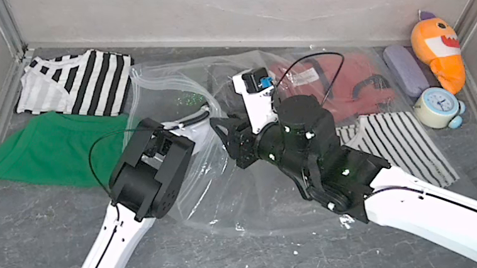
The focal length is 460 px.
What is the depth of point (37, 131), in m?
1.026
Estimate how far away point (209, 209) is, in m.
0.767
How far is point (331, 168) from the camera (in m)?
0.619
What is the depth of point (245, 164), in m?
0.694
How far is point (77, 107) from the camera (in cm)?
109.5
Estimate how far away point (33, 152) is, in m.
0.999
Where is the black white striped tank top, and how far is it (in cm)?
(92, 81), 114.3 cm
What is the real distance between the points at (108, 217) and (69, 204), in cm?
30.9
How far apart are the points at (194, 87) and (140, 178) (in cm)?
18.9
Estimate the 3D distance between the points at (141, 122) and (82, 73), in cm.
51.3
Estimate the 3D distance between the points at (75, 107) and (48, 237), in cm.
31.0
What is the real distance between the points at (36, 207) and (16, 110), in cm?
26.1
